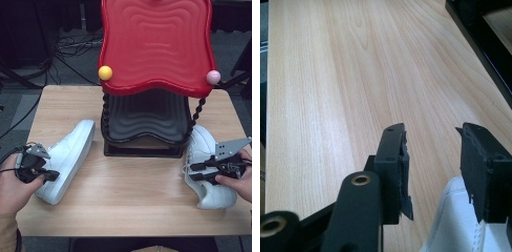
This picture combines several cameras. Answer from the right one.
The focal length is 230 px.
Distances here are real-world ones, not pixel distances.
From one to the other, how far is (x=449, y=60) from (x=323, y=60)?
6.13 inches

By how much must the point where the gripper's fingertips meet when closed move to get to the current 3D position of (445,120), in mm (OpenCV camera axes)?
(37, -14, 113)

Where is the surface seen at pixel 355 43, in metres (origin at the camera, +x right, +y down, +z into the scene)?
(-0.038, -0.107, 0.303)

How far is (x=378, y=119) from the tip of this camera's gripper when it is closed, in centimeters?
13.1

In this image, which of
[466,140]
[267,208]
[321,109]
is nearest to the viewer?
[466,140]

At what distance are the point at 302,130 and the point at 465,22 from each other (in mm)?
233

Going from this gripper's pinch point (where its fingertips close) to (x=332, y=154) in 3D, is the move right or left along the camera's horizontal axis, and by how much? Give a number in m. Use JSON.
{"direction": "left", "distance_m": 0.072}

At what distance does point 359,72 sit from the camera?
0.902 ft

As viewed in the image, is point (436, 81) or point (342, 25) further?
point (342, 25)

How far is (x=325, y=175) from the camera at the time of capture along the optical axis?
0.707 ft

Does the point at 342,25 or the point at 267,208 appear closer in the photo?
the point at 267,208

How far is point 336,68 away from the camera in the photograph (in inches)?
11.19

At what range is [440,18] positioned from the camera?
0.30 m

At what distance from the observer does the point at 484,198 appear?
0.07 meters

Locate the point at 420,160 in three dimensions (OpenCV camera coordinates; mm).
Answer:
(32, 31, 206)

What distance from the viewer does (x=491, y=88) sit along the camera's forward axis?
233mm

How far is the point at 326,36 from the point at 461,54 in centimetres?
18.3

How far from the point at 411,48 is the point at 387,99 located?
0.08 metres

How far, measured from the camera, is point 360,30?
12.36 inches

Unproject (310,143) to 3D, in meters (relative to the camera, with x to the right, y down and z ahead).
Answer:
(-0.075, 0.017, 0.237)

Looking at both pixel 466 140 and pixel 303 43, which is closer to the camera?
pixel 466 140

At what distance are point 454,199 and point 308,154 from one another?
6.73 inches

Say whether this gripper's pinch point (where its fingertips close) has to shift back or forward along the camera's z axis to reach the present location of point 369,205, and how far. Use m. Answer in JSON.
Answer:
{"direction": "back", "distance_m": 0.050}

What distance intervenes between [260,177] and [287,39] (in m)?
0.19

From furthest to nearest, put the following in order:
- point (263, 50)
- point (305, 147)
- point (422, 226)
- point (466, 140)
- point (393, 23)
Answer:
point (263, 50) > point (393, 23) > point (305, 147) > point (422, 226) > point (466, 140)

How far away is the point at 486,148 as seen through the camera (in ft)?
0.25

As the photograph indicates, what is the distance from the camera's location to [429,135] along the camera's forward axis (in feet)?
0.71
